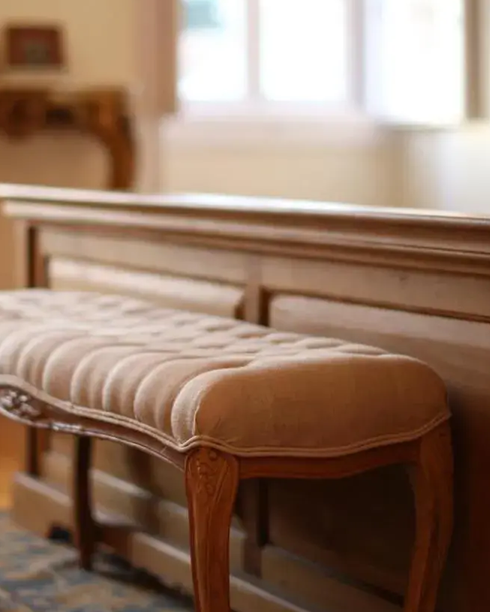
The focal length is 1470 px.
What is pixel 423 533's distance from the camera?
2.03 meters

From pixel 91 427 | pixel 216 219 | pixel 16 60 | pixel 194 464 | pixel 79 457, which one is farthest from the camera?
pixel 16 60

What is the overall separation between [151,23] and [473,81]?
131 cm

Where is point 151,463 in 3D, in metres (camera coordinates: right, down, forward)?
(-0.19, 0.32, 3.00)

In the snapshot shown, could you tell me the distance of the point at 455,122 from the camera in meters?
5.96

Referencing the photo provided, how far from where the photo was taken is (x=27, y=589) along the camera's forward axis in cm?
299

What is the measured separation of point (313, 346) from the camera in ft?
7.21

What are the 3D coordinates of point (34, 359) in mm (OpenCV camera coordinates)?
(-342, 87, 2382)

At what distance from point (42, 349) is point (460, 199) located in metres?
4.00

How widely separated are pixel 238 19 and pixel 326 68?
46 cm

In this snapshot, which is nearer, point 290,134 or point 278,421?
point 278,421

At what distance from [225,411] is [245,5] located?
4529mm

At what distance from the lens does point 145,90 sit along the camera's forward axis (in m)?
5.74

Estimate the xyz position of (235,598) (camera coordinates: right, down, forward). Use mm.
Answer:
(-16, 521, 2635)

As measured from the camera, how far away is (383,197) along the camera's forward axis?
644 cm

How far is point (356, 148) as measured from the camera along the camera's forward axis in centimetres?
632

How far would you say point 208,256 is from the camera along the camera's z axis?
2.76 m

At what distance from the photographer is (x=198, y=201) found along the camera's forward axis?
270 cm

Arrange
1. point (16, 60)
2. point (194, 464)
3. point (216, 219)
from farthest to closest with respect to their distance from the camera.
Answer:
point (16, 60) → point (216, 219) → point (194, 464)

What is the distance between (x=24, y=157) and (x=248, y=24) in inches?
49.9

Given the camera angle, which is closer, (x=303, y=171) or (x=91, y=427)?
(x=91, y=427)

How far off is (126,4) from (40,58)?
0.43 metres

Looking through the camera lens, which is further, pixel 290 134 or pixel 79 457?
pixel 290 134
